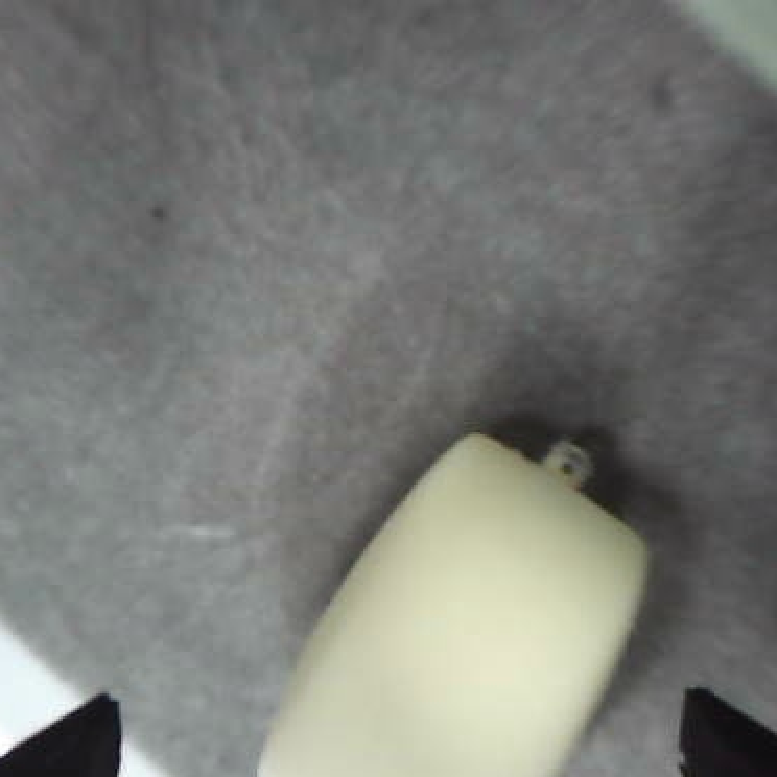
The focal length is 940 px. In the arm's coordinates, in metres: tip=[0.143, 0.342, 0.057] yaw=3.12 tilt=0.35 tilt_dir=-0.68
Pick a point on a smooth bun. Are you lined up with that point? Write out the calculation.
Smooth bun: pixel (454, 665)
Where the gripper would land: (404, 724)
Error right in the picture ≈ 0.007 m
Error up in the picture ≈ 0.009 m
Picture right, in the arm's axes = (cos(yaw), sin(yaw)) = (cos(3.12), sin(3.12)) = (-1.000, 0.022)
Picture up, in the arm's axes = (-sin(yaw), cos(yaw)) = (-0.022, -1.000)
Move = error right · picture right + error up · picture up = 0.007 · (-1.000, 0.022) + 0.009 · (-0.022, -1.000) = (-0.007, -0.009) m
Goal = tip + move = (0.143, 0.342) + (-0.007, -0.009) = (0.136, 0.333) m
Distance to move = √((-0.007)² + (-0.009)²) = 0.011 m
Lined up (within 0.02 m)? 0.011 < 0.02, so yes
